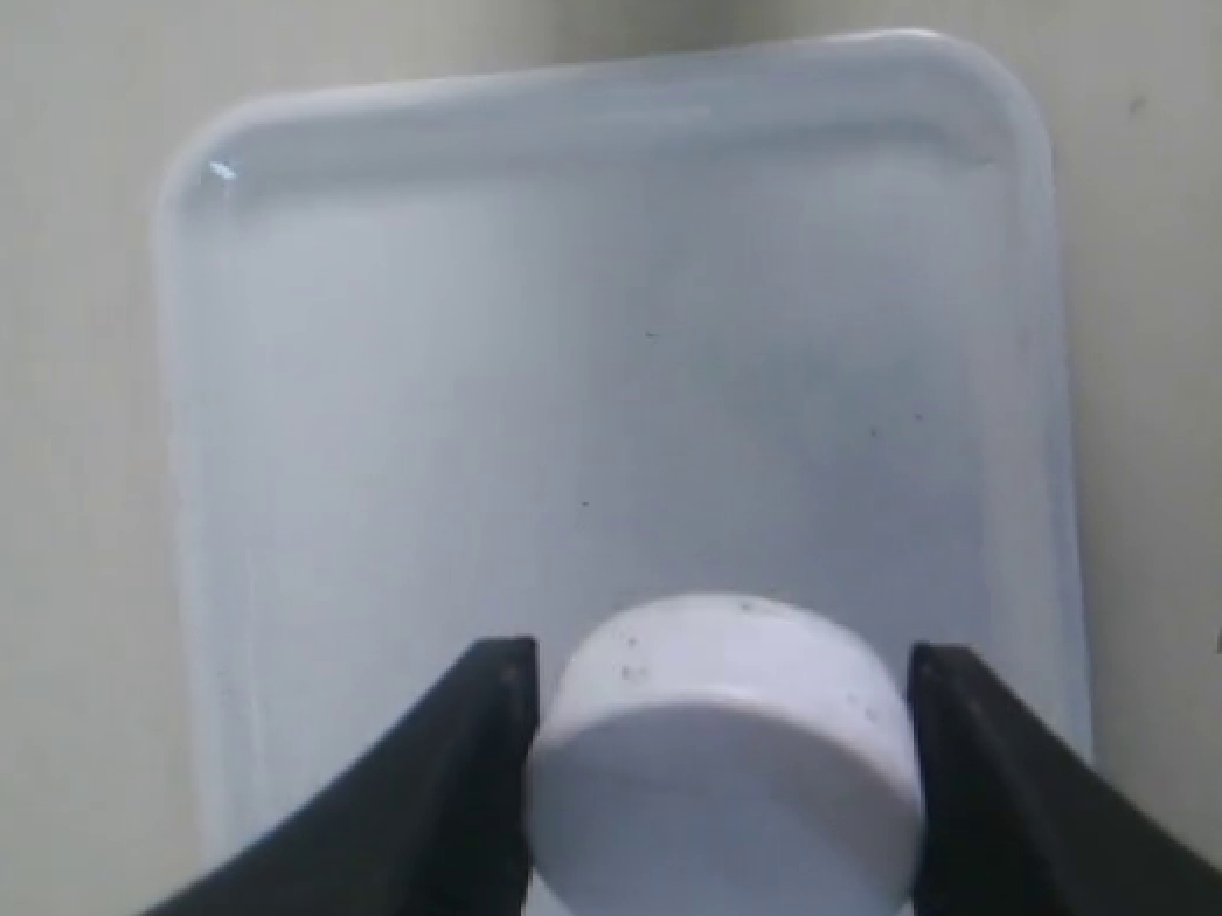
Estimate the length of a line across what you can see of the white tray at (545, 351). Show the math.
Physical size ≈ 19.2 cm
Opposite edges: (179, 483), (1064, 391)
Size in pixels = sqrt((1064 - 179)^2 + (483 - 391)^2) = 890 px
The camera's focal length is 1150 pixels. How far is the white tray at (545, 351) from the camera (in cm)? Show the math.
Depth = focal length * physical size / size in pixels = 1150 * 19.2 / 890 = 24.8 cm
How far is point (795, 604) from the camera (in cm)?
25.2
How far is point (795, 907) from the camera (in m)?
0.07
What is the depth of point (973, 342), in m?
0.25
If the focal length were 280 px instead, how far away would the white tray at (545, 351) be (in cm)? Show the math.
Depth = focal length * physical size / size in pixels = 280 * 19.2 / 890 = 6.0 cm
